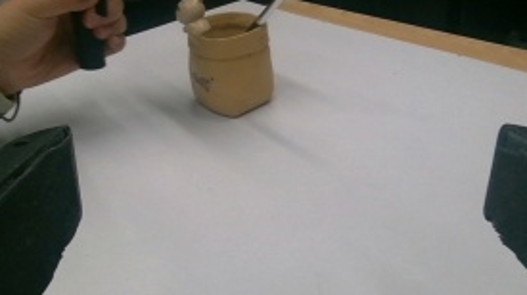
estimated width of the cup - 2.9 inches.
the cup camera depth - 14.1 inches.
